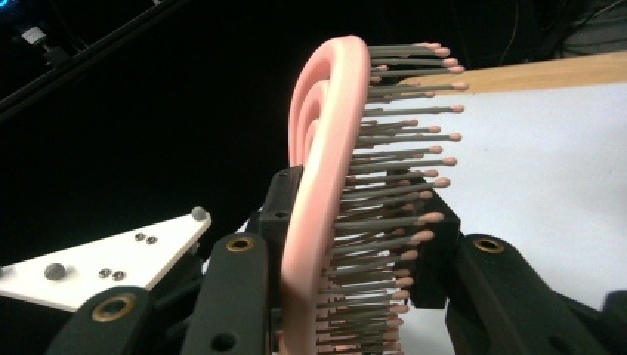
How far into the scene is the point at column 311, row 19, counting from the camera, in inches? Around 47.2 in.
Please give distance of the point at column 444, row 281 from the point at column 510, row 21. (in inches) It comes to 61.5 in.
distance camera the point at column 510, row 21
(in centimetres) Approximately 127.8 cm.
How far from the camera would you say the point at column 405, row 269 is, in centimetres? Somewhere near 7.9 cm.
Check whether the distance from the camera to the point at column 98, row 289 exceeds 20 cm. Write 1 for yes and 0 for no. 0
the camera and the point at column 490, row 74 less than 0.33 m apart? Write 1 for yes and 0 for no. 0
